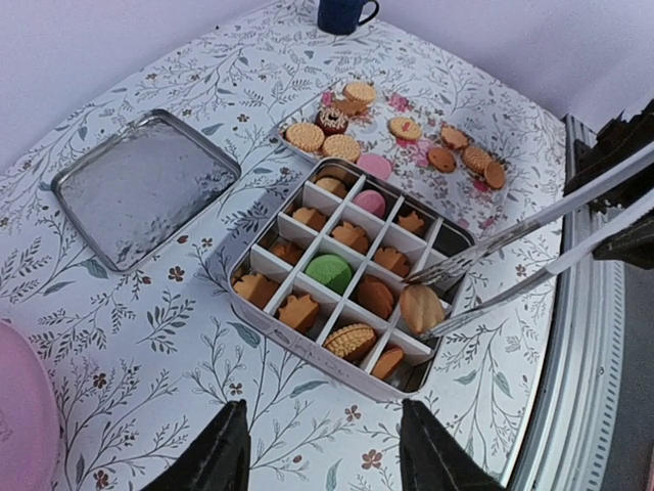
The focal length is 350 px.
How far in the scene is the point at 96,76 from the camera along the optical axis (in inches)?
16.39

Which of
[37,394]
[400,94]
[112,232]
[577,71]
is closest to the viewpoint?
[37,394]

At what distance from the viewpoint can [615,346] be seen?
350mm

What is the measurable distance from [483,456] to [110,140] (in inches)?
22.16

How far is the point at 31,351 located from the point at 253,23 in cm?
66.3

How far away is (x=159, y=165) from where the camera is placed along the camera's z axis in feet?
1.236

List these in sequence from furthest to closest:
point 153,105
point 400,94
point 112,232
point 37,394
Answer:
point 400,94, point 153,105, point 112,232, point 37,394

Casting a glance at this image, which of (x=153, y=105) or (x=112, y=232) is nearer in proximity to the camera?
(x=112, y=232)

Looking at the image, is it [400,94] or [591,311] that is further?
[400,94]

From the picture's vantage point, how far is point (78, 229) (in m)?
0.318

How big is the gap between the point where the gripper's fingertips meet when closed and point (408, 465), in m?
0.029

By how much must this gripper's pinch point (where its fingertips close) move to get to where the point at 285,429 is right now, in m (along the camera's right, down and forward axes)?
(-0.032, 0.106, 0.170)

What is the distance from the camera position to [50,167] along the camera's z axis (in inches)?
13.91

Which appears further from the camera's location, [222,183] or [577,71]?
[577,71]

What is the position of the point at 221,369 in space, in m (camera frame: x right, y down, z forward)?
(-0.089, 0.112, 0.281)

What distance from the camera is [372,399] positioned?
0.288m

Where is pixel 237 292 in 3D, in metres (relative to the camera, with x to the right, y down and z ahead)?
(-0.069, 0.041, 0.272)

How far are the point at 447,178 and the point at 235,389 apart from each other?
0.359m

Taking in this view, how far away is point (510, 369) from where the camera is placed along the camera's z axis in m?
0.319

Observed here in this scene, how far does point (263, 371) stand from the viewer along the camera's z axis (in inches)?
11.26

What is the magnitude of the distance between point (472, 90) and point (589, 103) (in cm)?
33.4

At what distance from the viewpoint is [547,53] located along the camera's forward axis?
58.2cm

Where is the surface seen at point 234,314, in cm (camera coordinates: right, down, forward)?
(-8.2, 6.8, 30.8)

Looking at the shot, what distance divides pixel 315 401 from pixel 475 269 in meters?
0.231

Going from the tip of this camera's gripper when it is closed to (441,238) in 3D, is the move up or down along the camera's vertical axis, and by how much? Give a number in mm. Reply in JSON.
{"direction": "up", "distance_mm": 54}

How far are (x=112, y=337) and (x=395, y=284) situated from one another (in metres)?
0.264

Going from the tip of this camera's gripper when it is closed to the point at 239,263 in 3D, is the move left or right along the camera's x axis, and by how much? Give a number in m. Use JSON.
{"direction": "left", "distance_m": 0.069}
